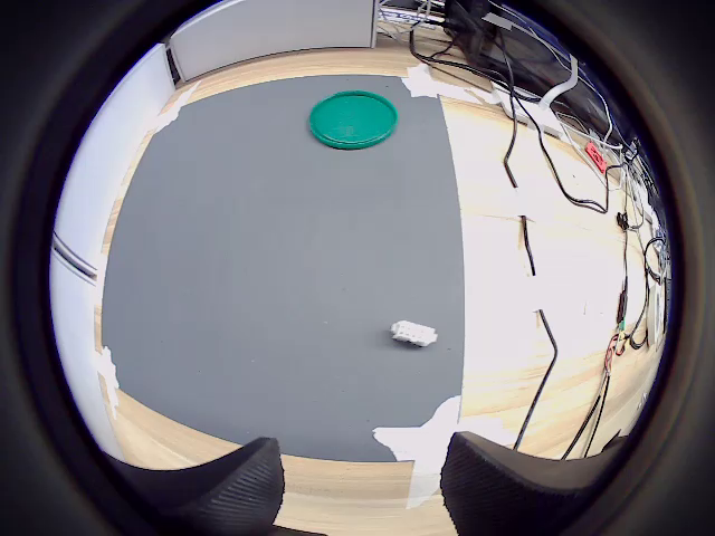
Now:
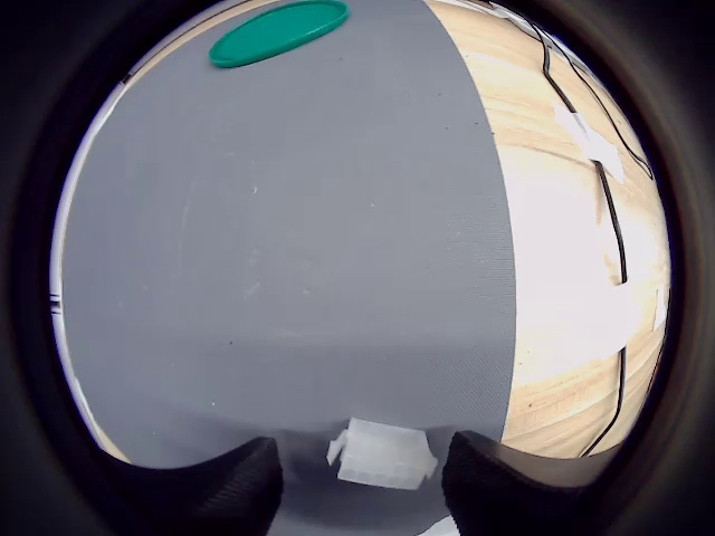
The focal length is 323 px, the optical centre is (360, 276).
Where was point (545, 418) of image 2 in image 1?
[493, 340]
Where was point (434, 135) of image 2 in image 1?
[437, 211]
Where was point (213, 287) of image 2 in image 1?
[338, 267]
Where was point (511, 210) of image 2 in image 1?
[467, 243]
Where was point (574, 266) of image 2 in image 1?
[500, 268]
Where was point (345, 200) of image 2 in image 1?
[401, 236]
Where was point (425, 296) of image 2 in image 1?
[431, 275]
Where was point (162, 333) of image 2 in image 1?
[296, 289]
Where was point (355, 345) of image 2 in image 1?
[404, 292]
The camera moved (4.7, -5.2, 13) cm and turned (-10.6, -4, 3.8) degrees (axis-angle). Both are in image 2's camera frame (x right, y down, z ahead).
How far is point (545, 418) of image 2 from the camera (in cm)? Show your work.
Match in image 1: (493, 340)
Lens distortion: too large to triangulate
Depth by eye ≈ 8.3 cm
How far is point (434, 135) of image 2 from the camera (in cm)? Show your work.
Match in image 1: (437, 211)
Lens distortion: too large to triangulate
Depth by eye ≈ 9.3 cm
